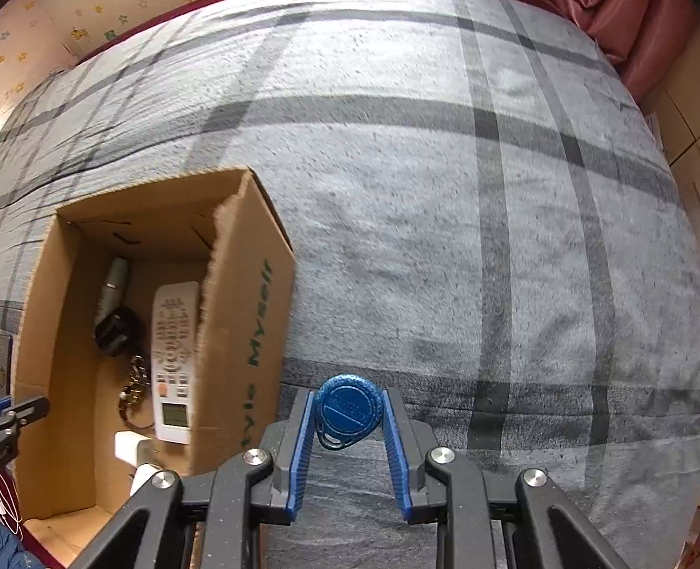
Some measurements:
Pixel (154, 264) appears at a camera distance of 11 in.
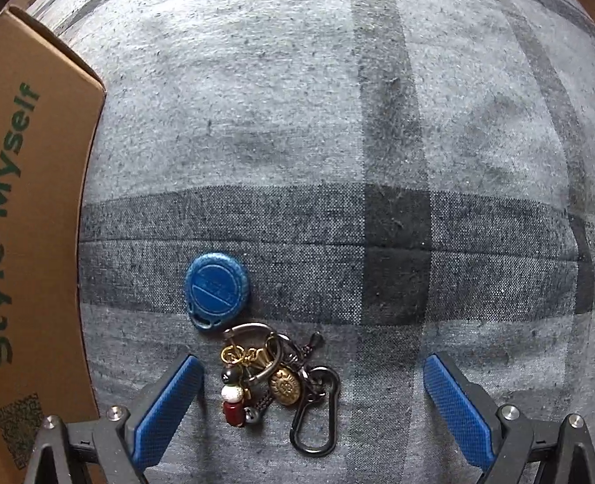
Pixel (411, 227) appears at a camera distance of 4 in.
